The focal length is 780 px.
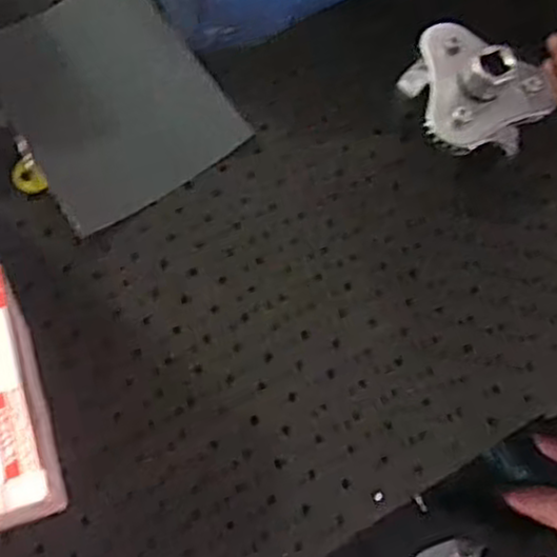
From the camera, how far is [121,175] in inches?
16.32

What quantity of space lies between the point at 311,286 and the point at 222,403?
0.250ft

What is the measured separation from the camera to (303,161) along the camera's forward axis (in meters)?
0.440

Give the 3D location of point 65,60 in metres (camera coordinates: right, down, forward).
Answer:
(-0.121, -0.124, 0.422)

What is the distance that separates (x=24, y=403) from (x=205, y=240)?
6.24 inches

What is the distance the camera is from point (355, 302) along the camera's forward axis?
16.50 inches

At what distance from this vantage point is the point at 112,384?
383mm

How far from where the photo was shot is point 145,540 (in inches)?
14.53

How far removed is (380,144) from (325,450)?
0.547ft

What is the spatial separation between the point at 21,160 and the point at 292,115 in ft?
0.512

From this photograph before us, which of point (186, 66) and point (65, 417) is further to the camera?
point (186, 66)

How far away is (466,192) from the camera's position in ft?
1.460

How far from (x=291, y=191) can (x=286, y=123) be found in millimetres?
43

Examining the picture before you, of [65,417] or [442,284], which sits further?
[442,284]

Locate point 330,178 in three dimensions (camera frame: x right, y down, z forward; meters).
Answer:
(0.028, -0.057, 0.440)

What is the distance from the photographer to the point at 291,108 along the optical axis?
448 mm

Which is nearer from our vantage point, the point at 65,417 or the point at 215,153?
the point at 65,417

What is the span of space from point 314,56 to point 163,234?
0.466 ft

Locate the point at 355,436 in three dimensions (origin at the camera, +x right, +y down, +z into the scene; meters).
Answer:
(0.034, 0.073, 0.400)

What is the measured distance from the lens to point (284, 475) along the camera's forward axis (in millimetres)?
388

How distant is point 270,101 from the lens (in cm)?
44.7
